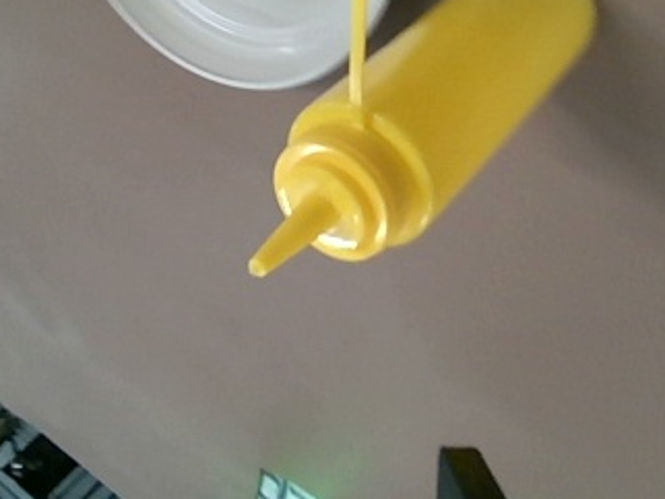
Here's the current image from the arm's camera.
**Question:** Which way is the yellow squeeze bottle from the gripper, left or right?
A: left B: right
**Answer:** B

**Question:** Robot, how far up or down in your own frame do you need to shift to line up with the yellow squeeze bottle?
A: down by 61 mm B: up by 61 mm
**Answer:** B

**Question:** Along the gripper's pointing direction, how far is the fingertip plane from the yellow squeeze bottle?
A: 50 mm B: 102 mm
**Answer:** A

